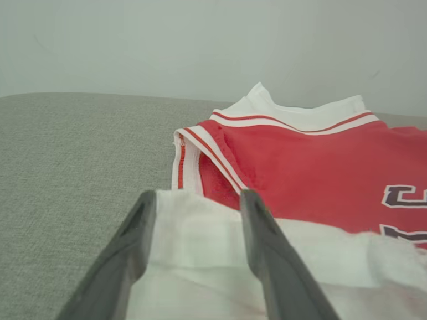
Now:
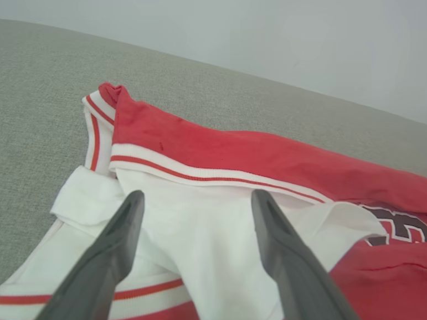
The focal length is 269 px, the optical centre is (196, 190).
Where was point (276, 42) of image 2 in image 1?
[350, 53]
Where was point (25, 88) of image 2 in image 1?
[9, 232]
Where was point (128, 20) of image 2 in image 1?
[162, 61]
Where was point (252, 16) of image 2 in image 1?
[314, 28]
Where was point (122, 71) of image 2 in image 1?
[149, 161]
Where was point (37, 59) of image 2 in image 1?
[38, 164]
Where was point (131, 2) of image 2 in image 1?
[162, 41]
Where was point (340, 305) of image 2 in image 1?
on the gripper
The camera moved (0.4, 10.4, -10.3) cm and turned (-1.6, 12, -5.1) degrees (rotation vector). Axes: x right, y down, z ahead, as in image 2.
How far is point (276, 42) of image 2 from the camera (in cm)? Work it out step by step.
Match in image 1: (350, 53)
Lens distortion: small
Without the rotation = (350, 53) rotated by (1.6, -12, 5.1) degrees = (294, 68)
Disparity in y = 68 - 42 = 26 px
Pixels from centre = 68 - 190 = -122 px
Depth = (focal length * move down - pixels from centre * move ahead) / disparity = (269 * 10.4 - (-122) * (-10.3)) / 26 = (2797.6 - 1256.6) / 26 = 1541 / 26 = 59.3 cm
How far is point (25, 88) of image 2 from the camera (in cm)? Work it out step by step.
Match in image 1: (9, 232)
Lens distortion: too large to triangulate
Estimated depth ~ 24.2 cm
